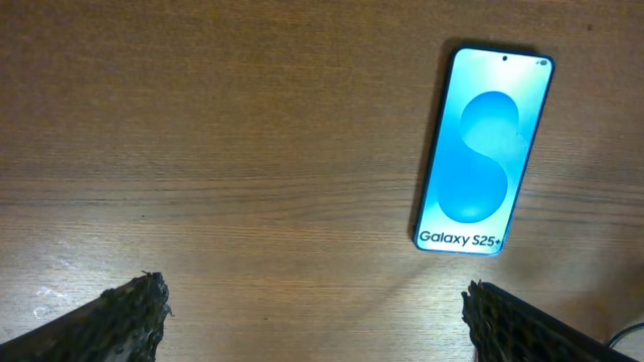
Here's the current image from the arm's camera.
### I'd like the distance from the camera to pixel <314, 128>.
(A) 14.7 in (B) 6.3 in (C) 9.6 in
C

### What's the depth to pixel <603, 21>?
(A) 9.2 in (B) 17.9 in
A

### What is the direct line distance between pixel <484, 56> and pixel <314, 128>?
(A) 2.4 in (B) 1.1 in (C) 5.1 in
C

### Find the distance between pixel <155, 335> and the camera.
(A) 2.4 in (B) 3.6 in (C) 5.2 in
B

### Please report the distance between the lens and pixel <151, 127>.
(A) 9.3 in (B) 16.3 in
A

### Not the pixel distance, the real one: how far is pixel <253, 311> from pixel <395, 101>?
(A) 4.9 in (B) 8.3 in
B

